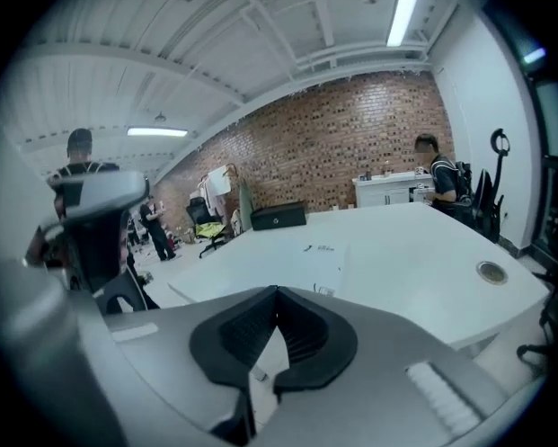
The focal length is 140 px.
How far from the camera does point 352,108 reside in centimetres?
148.7

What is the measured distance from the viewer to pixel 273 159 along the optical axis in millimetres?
2279

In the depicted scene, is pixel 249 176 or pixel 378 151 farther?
pixel 249 176

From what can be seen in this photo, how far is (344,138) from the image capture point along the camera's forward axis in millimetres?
1709

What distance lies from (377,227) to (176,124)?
3757mm

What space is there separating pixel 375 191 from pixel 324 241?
157.0cm

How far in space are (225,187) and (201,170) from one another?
1.430 m

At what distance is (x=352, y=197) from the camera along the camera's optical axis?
77.15 inches

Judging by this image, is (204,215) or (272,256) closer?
(272,256)

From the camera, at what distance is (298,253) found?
1.082 ft

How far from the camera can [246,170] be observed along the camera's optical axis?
257.0cm

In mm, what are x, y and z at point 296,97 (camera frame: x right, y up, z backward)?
(285, 2073, -1734)

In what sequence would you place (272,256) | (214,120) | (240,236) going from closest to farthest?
(272,256) → (240,236) → (214,120)

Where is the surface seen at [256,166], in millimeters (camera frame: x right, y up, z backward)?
(-431, 1088, -2461)

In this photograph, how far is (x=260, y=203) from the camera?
8.857 feet

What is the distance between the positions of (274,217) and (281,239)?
0.140 meters

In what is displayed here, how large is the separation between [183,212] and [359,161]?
509.8 cm

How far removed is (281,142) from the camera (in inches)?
83.26

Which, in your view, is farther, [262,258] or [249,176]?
[249,176]

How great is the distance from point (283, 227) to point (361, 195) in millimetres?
1459

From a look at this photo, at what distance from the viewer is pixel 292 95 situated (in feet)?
5.711

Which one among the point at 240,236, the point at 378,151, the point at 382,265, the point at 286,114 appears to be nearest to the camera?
the point at 382,265

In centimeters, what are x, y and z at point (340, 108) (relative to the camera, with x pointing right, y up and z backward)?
(92.3, 172.8, -156.0)
